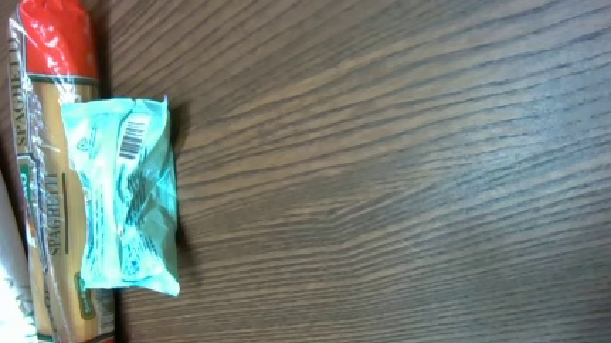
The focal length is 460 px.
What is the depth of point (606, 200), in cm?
19.2
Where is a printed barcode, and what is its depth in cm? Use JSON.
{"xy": [136, 124], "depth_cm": 28.1}
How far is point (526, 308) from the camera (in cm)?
21.0
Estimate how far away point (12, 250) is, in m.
0.376
